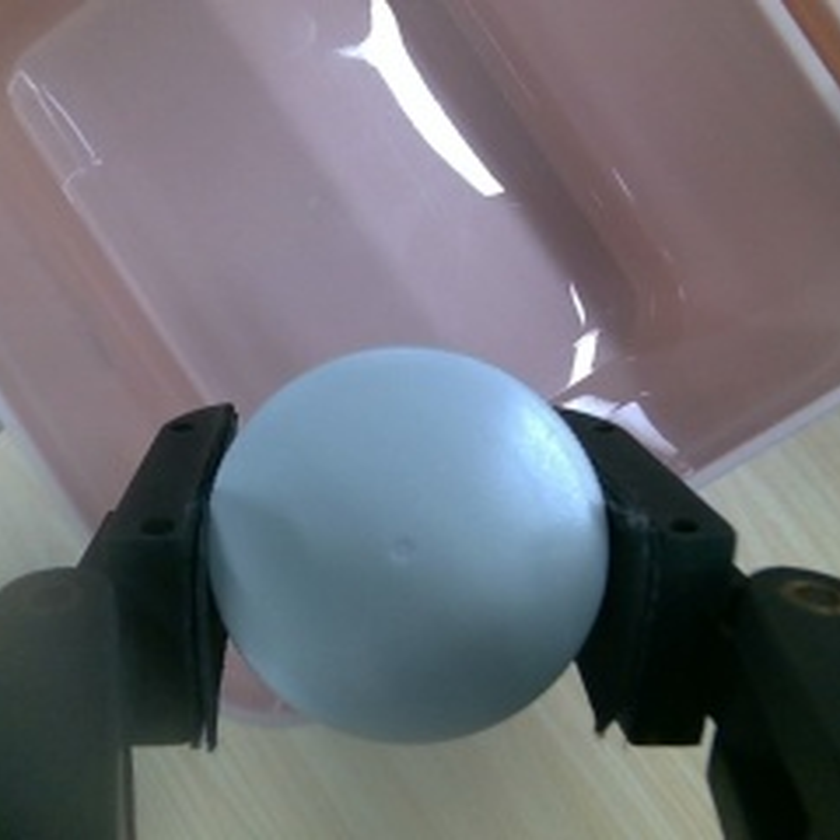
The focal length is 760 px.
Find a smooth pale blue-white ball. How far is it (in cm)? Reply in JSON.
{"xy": [407, 533], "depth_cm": 7.7}
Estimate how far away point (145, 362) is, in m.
0.269
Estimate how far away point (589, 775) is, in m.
0.273
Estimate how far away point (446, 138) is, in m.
0.254
